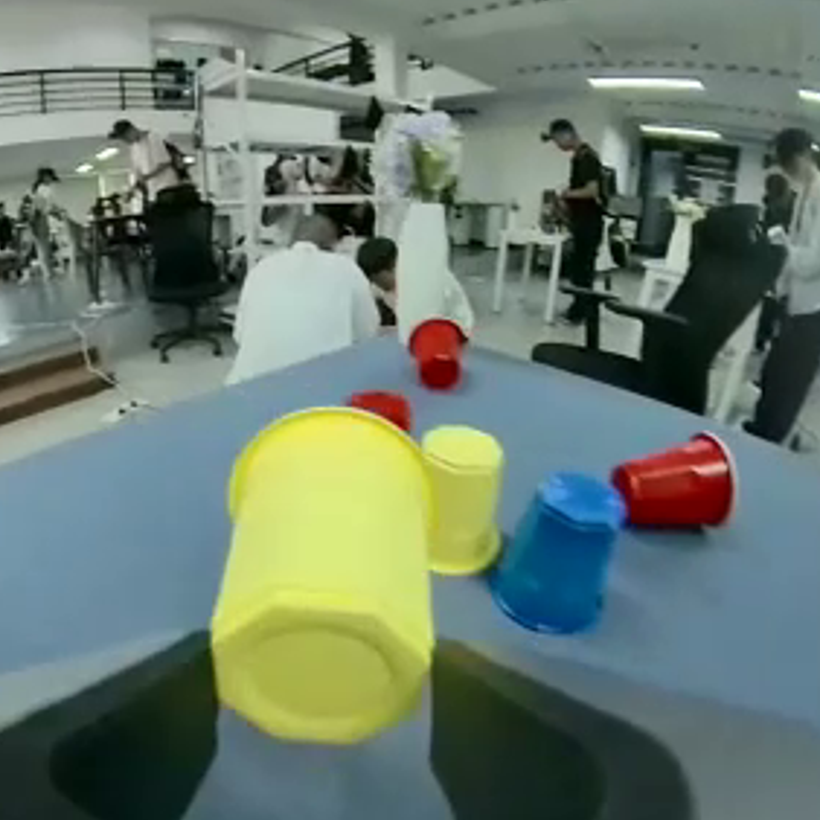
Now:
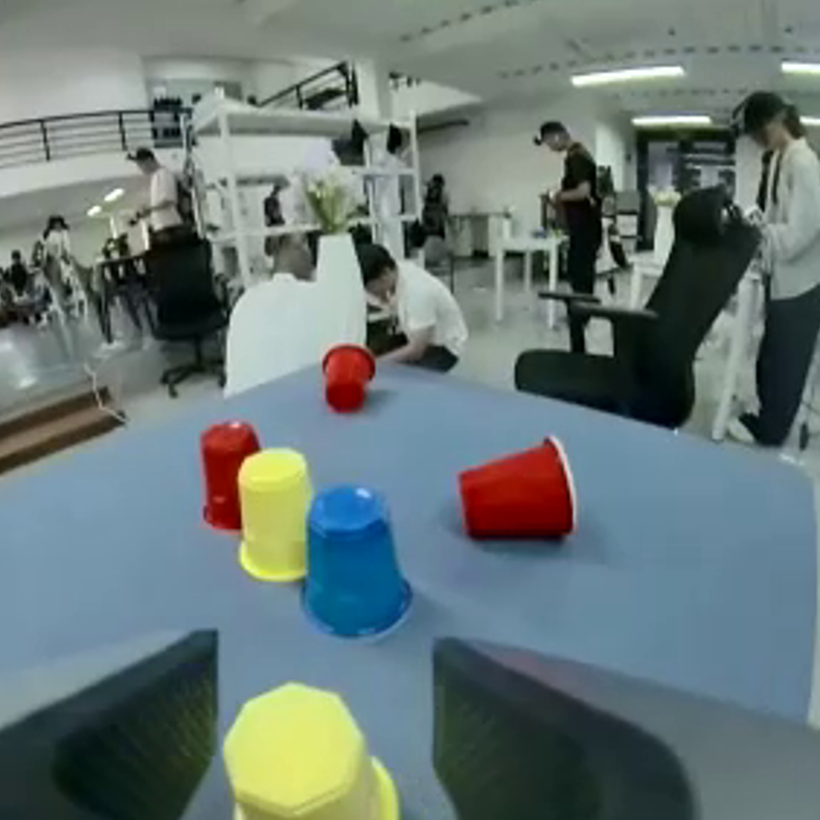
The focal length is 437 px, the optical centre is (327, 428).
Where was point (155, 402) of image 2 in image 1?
[145, 366]
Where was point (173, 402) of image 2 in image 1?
[164, 367]
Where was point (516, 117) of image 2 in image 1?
[525, 112]
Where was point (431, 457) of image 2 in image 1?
[550, 446]
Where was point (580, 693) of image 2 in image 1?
on the gripper
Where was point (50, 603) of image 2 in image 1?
[157, 609]
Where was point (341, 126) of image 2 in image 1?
[356, 101]
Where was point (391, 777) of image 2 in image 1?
hidden
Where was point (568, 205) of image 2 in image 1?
[574, 203]
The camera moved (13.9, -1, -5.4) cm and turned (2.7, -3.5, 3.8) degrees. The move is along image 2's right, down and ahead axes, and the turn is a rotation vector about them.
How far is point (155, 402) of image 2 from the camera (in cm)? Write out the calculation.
Match in image 1: (145, 366)
Lens distortion: small
With the camera's turn undone = (145, 366) rotated by (-2.7, 3.5, -3.8) degrees = (173, 399)
Parallax in x = 173 - 155 = 18 px
Pixels from centre = 173 - 327 = -154 px
Depth = (focal length × move right - pixels from centre × move ahead) / parallax = (437 × 13.9 - (-154) × (-5.4)) / 18 = (6074.3 - 831.6) / 18 = 5242.7 / 18 = 291.3 cm
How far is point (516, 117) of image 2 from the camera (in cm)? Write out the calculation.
Match in image 1: (525, 112)
Lens distortion: too large to triangulate
Depth by eye ≈ 501.2 cm
